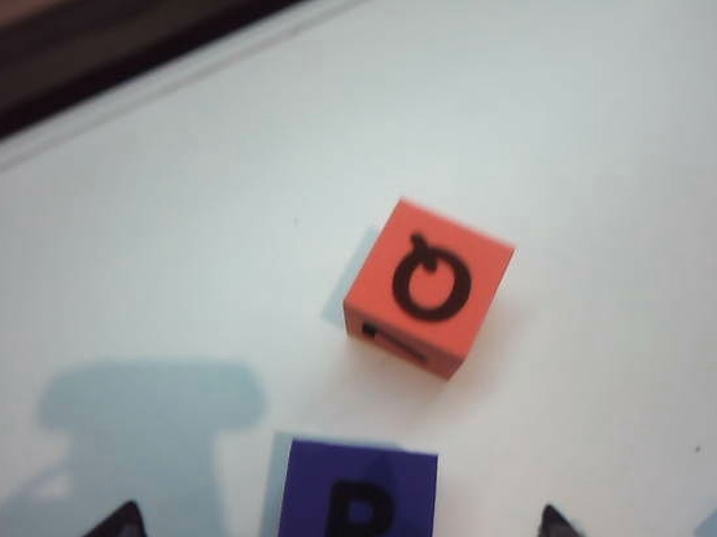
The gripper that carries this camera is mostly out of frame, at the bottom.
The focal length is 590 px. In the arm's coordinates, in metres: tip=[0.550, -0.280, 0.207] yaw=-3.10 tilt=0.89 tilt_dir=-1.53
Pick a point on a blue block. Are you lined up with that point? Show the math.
Blue block: pixel (357, 506)
Going straight down, the gripper lands at: (363, 527)
Gap right in the image ≈ -0.002 m
Gap up in the image ≈ 0.006 m
Image right, in the arm's axes = (cos(yaw), sin(yaw)) = (cos(-3.10), sin(-3.10)) = (-0.999, -0.042)
Image up, in the arm's axes = (-sin(yaw), cos(yaw)) = (0.042, -0.999)
Move = gap right × image right + gap up × image up = -0.002 × (-0.999, -0.042) + 0.006 × (0.042, -0.999) = (0.002, -0.006) m
Target = tip + move = (0.550, -0.280) + (0.002, -0.006) = (0.552, -0.286) m
Length of the move = √(0.002² + (-0.006)²) = 0.006 m
Lined up (within 0.02 m)? 0.006 < 0.02, so yes
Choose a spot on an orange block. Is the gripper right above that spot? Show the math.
Orange block: pixel (418, 301)
Going straight down, the gripper lands at: (363, 527)
Gap right in the image ≈ 0.017 m
Gap up in the image ≈ 0.079 m
Image right, in the arm's axes = (cos(yaw), sin(yaw)) = (cos(-3.10), sin(-3.10)) = (-0.999, -0.042)
Image up, in the arm's axes = (-sin(yaw), cos(yaw)) = (0.042, -0.999)
Move = gap right × image right + gap up × image up = 0.017 × (-0.999, -0.042) + 0.079 × (0.042, -0.999) = (-0.014, -0.080) m
Target = tip + move = (0.550, -0.280) + (-0.014, -0.080) = (0.536, -0.360) m
Length of the move = √((-0.014)² + (-0.080)²) = 0.081 m
Lined up (within 0.02 m)? 0.081 ≥ 0.02, so no
